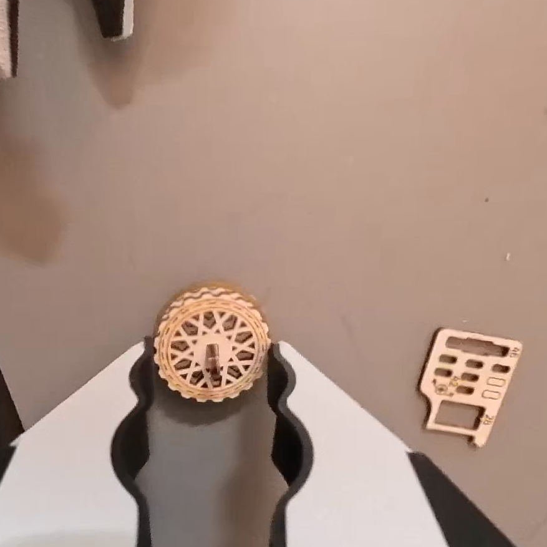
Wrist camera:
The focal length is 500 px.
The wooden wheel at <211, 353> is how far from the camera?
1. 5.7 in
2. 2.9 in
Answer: 1
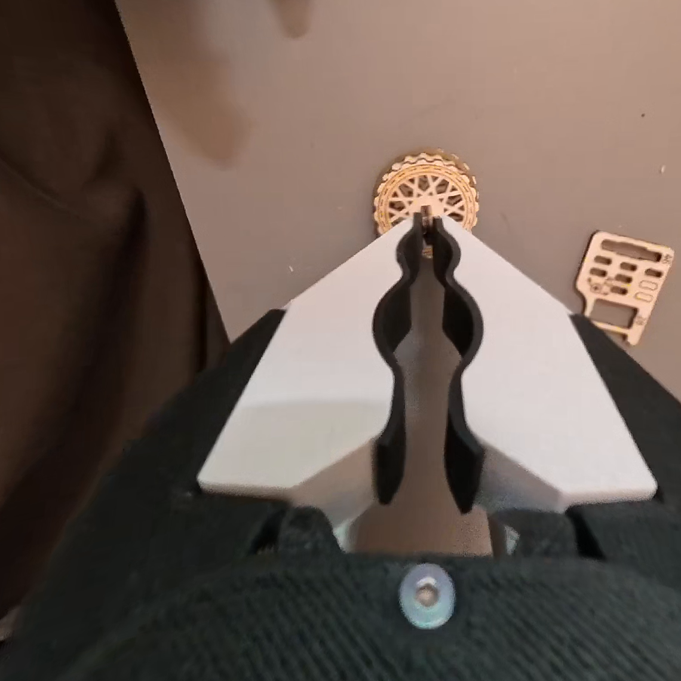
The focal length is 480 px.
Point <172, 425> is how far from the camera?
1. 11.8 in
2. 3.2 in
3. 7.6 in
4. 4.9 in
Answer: 2
